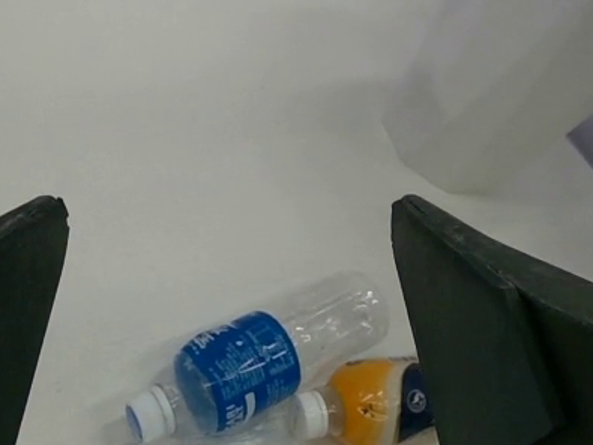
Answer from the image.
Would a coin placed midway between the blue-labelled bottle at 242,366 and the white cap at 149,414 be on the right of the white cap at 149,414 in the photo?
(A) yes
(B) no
(A) yes
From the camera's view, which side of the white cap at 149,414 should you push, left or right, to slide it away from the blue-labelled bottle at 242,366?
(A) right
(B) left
(A) right
